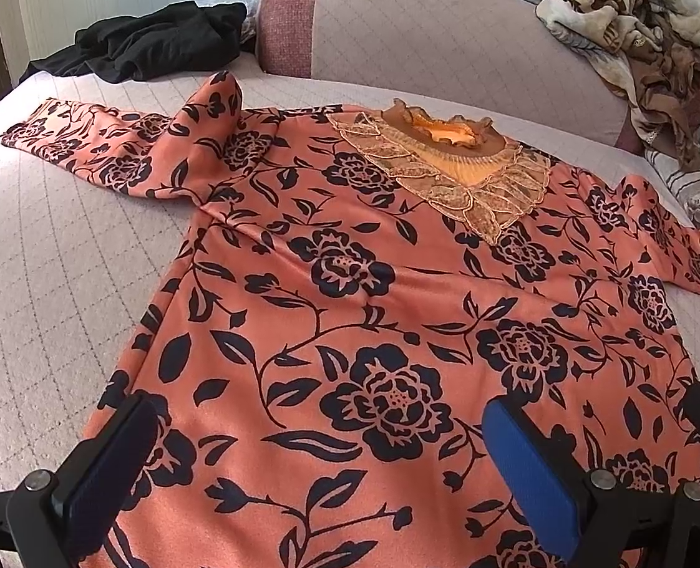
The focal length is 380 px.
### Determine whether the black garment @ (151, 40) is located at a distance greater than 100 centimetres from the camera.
nope

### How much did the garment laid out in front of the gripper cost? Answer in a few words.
Can't tell from a photo.

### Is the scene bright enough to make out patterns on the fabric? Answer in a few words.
Yes, it's well lit.

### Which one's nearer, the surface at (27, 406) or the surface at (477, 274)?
the surface at (27, 406)

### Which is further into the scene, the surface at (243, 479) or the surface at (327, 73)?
the surface at (327, 73)

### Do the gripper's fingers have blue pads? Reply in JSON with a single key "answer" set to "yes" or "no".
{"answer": "yes"}

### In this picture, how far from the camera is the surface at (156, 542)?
14.0 centimetres

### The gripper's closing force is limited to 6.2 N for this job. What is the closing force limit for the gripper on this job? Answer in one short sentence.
The closing force limit is 6.2 N.

